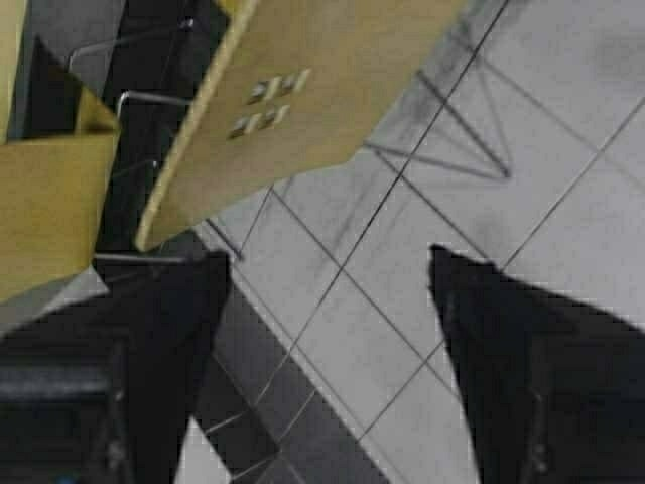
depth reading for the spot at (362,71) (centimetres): 59.9
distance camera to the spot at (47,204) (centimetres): 103.0
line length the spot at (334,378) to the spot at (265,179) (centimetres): 93.7
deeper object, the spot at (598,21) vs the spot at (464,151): spot at (464,151)
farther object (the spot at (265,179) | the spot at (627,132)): spot at (627,132)
